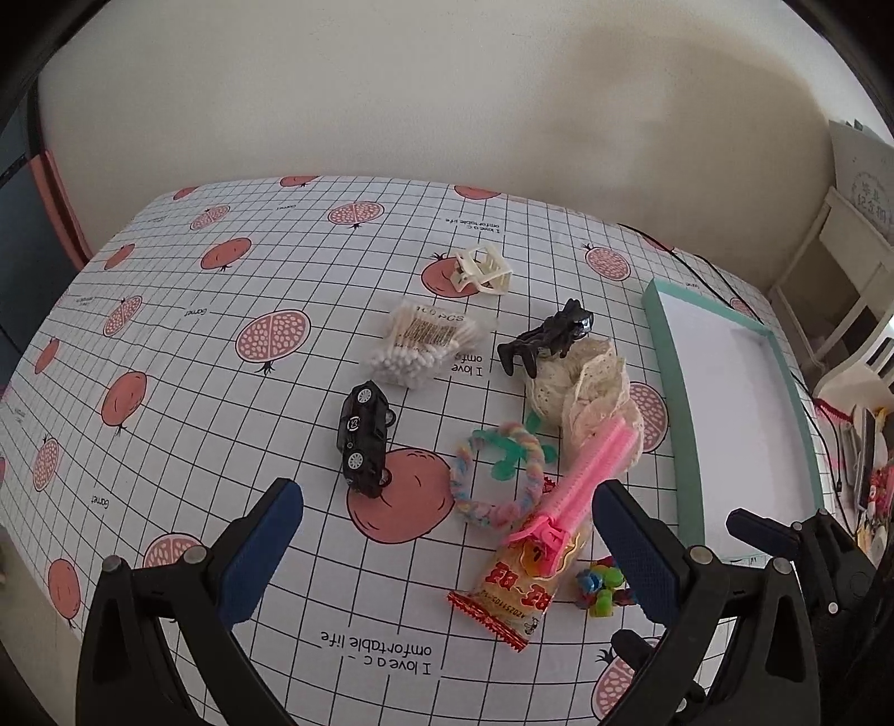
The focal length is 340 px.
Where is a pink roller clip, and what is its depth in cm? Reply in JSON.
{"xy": [563, 510], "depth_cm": 16.4}
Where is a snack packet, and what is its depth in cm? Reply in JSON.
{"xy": [510, 601], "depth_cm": 15.6}
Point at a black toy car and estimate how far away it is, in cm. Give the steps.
Pixel: (364, 422)
Endpoints: (337, 436), (386, 440)
Size in pixels = √((386 - 337)² + (440 - 436)²) = 49 px
Real size ≈ 3.1 cm
Distance = focal length × real size / size in pixels = 340 × 3.1 / 49 = 21.5 cm
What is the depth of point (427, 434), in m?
0.235
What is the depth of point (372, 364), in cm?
23.7
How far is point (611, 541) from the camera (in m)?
0.090
